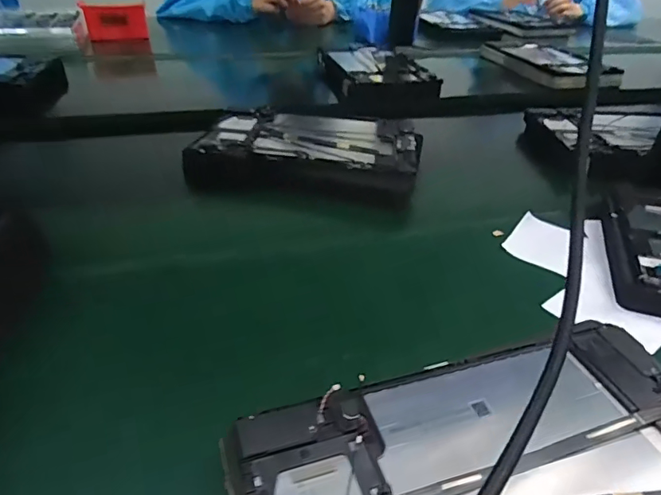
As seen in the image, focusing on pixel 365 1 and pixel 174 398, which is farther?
pixel 365 1

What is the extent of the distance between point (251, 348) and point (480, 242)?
262mm

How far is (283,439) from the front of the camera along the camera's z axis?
8.63 inches

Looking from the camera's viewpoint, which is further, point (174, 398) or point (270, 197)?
point (270, 197)

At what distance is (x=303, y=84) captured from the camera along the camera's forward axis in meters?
1.311

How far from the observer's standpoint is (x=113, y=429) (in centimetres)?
36.6

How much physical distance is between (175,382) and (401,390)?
0.256m

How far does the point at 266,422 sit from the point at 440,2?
1.427m

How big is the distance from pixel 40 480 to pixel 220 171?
1.020ft

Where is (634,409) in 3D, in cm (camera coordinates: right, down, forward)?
(15.7, 8.4, 24.4)

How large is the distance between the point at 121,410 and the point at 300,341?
7.50 inches

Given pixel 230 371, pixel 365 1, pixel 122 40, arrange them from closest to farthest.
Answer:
pixel 230 371 < pixel 122 40 < pixel 365 1

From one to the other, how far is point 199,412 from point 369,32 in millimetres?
858

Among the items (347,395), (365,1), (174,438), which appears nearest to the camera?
(347,395)

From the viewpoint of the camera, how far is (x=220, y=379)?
459 millimetres

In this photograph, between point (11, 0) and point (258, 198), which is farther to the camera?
point (11, 0)

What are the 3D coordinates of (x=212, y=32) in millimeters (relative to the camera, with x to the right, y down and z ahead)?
(-294, -536, 1177)

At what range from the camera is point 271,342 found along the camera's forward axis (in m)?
0.498

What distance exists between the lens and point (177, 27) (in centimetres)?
114.4

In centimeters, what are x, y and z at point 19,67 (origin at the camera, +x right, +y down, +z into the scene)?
(-46.9, -27.2, 71.2)

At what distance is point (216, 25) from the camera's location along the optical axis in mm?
1163

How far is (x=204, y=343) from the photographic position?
0.459 metres

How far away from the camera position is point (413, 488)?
206 millimetres
